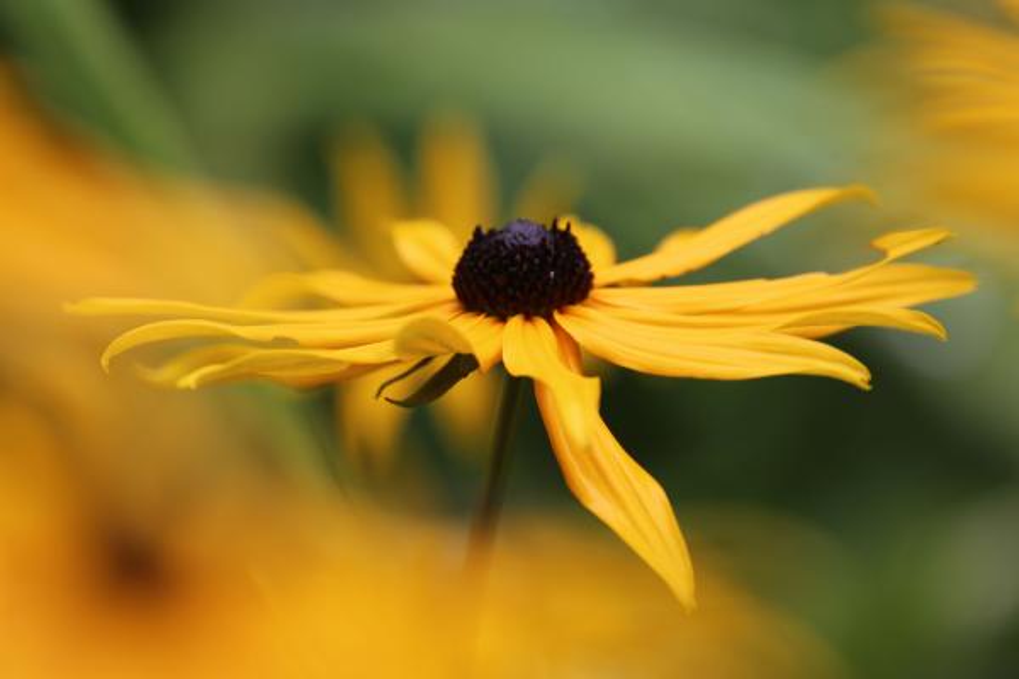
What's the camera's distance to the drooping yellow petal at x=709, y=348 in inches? ~10.8 in.
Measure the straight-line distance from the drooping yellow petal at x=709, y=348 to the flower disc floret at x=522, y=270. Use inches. ~1.4 in.
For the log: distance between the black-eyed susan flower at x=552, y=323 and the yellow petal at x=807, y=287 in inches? ~1.3 in.
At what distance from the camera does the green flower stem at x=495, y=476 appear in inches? ~10.3 in.
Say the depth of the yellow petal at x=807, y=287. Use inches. ~11.2 in.
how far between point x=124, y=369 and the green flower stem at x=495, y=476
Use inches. ~3.3 in.
